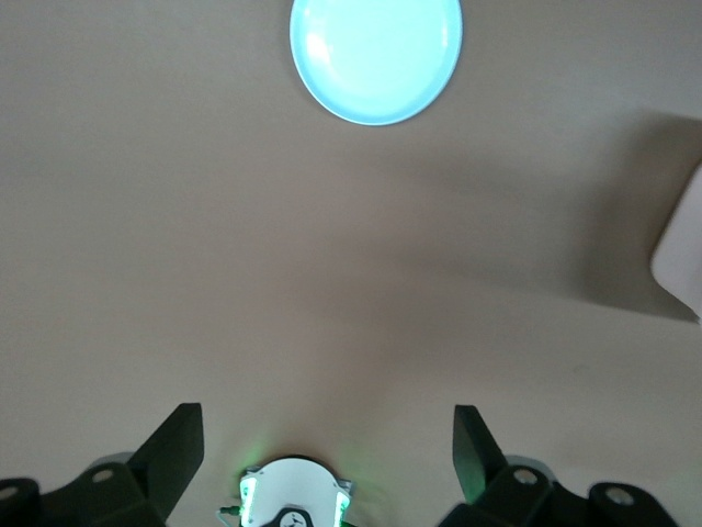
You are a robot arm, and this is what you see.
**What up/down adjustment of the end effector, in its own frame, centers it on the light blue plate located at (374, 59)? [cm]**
In the tool frame, the vertical correction needed to align with the light blue plate located at (374, 59) is 26.9 centimetres up.

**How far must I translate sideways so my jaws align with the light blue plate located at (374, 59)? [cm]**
3.2 centimetres right to line up with the light blue plate located at (374, 59).

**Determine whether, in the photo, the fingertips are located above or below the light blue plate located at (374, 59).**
In the photo, the fingertips are below the light blue plate located at (374, 59).

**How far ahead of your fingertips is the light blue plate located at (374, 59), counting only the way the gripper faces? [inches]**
Something like 13.4 inches.

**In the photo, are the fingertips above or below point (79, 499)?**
The fingertips appear above point (79, 499) in the photo.

